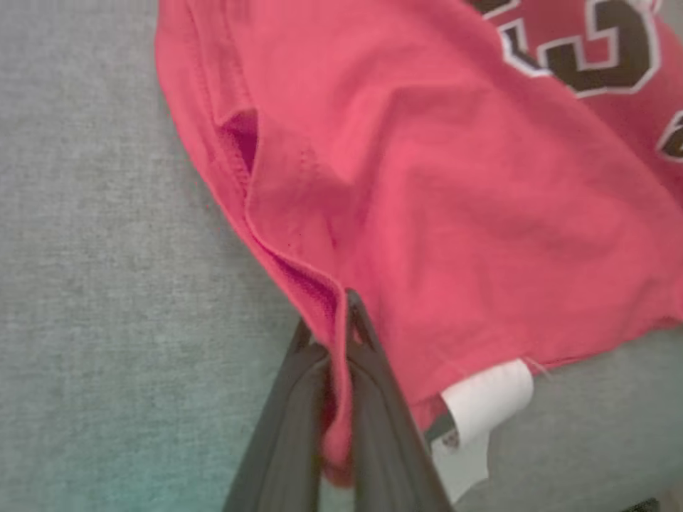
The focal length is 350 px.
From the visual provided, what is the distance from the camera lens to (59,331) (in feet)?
0.293

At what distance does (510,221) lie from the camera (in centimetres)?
14.2

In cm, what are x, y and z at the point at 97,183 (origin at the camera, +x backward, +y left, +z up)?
(-10.3, 7.4, 2.2)

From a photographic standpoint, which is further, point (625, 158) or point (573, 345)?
point (625, 158)

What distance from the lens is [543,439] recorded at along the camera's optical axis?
12.8 cm

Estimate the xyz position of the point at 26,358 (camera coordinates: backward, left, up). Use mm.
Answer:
(-85, 83, -27)

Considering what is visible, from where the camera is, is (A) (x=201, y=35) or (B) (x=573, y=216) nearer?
(A) (x=201, y=35)

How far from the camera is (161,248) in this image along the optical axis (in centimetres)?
10.3

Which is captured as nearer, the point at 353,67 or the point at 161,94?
the point at 161,94

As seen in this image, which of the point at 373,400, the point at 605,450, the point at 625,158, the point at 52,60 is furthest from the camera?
the point at 625,158

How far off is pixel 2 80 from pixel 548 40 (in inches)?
8.59

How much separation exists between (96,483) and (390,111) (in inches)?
5.96

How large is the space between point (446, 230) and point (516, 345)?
1.99 inches

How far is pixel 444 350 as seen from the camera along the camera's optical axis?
117mm

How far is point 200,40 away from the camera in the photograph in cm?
12.4

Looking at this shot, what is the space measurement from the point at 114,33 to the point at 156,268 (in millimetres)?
90

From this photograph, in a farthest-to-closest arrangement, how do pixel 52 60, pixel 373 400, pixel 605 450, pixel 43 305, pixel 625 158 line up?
pixel 625 158 → pixel 605 450 → pixel 52 60 → pixel 43 305 → pixel 373 400

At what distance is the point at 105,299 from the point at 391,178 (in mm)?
100

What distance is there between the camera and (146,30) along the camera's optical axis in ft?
0.415

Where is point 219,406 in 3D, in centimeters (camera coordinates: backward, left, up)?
(-9.6, 3.5, -4.3)

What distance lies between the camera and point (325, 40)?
0.484 ft

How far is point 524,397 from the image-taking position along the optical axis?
10.9cm

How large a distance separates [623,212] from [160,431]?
0.668ft
